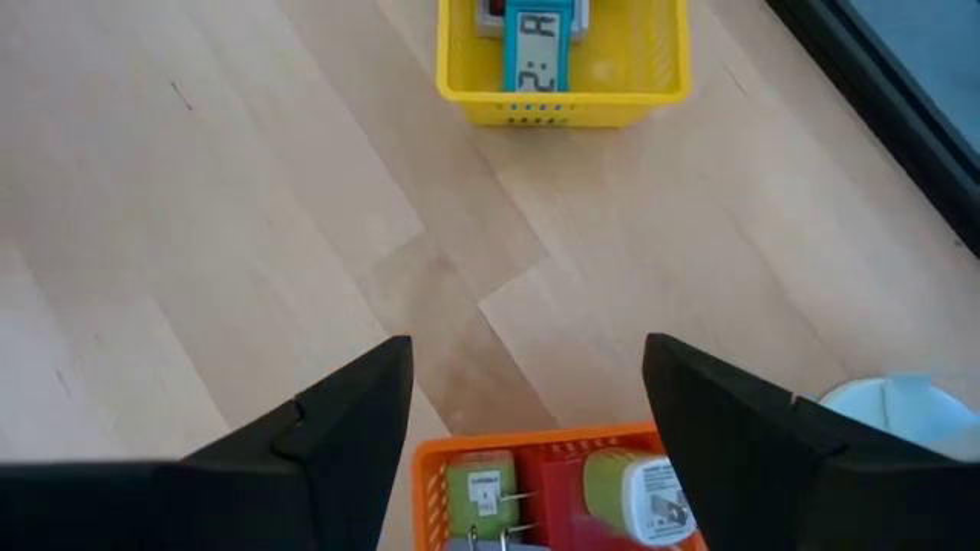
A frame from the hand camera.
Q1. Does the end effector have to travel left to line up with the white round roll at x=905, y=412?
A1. no

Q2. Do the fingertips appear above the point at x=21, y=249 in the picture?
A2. No.

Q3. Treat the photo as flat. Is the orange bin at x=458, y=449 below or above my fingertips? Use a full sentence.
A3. The orange bin at x=458, y=449 appears below the fingertips in the photo.

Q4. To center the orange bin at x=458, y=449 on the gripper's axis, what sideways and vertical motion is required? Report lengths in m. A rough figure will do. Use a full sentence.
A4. To line the gripper up with the orange bin at x=458, y=449 in its own frame, it should move 0.02 meters left and 0.08 meters down.

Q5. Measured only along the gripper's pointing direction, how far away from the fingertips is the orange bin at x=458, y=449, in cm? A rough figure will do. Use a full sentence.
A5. The forward distance from the fingertips along the gripper's axis to the orange bin at x=458, y=449 is 6 centimeters.

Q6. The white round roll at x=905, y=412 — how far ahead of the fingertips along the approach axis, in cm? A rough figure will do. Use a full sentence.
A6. The gripper's remaining advance to be level with the white round roll at x=905, y=412 is 11 centimeters.

